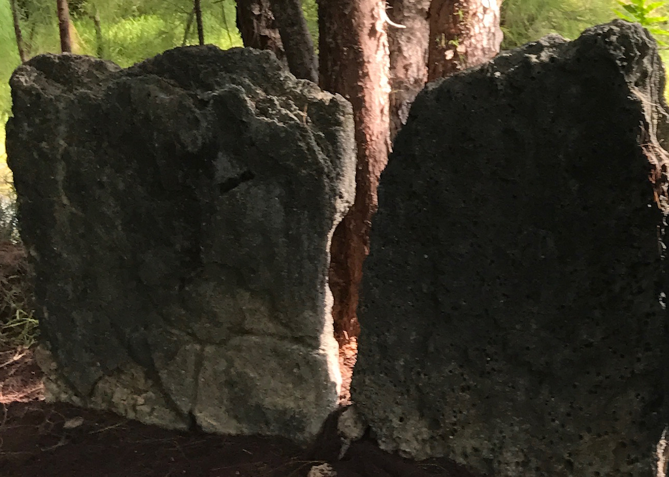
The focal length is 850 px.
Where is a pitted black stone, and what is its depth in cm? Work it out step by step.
Pixel: (184, 233)
Opposite edges: (130, 67), (251, 431)
Span in pixels = sqrt((251 - 130)**2 + (431 - 67)**2) = 384 px
Real span ~ 155.0 cm
Distance from the camera = focal length * real span / span in pixels = 850 * 155.0 / 384 = 343.1 cm
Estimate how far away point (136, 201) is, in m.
3.47
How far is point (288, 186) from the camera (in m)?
3.25
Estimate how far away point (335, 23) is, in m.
3.73
